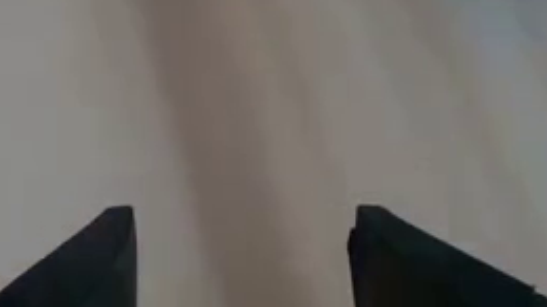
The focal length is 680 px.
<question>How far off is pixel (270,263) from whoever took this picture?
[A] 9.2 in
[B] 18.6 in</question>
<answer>[A] 9.2 in</answer>
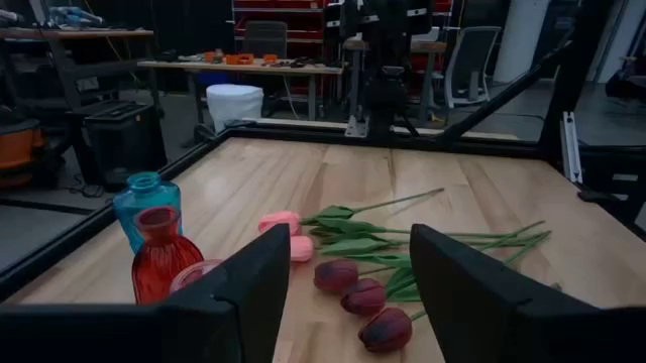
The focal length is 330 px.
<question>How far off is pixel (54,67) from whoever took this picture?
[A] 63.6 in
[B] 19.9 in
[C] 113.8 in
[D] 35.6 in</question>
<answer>[C] 113.8 in</answer>
